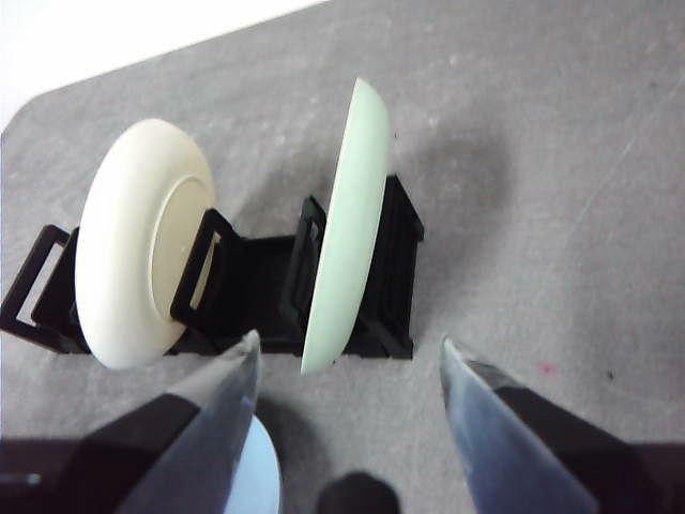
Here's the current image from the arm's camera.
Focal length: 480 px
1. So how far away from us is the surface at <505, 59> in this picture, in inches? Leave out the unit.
18.8
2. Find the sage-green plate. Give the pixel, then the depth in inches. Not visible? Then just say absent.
<349, 225>, 9.4in
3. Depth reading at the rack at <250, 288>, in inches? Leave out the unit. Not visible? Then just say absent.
17.9
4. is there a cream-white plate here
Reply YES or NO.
YES
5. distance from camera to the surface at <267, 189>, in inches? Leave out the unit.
20.7
